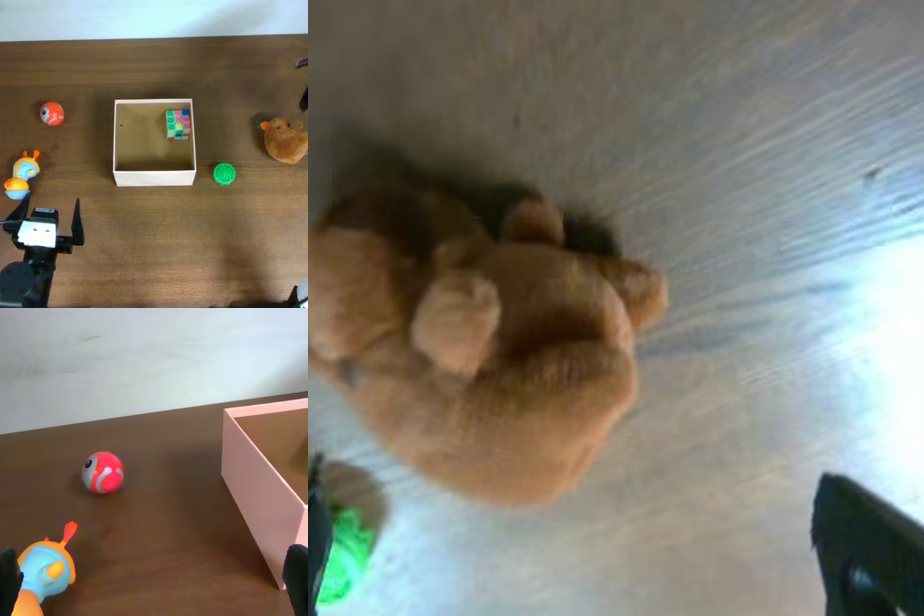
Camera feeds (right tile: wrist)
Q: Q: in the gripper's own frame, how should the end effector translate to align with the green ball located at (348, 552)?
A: 10.1 cm to the left; 14.8 cm down
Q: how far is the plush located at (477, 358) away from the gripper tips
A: roughly 6.4 cm
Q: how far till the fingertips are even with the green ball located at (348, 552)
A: roughly 12.1 cm
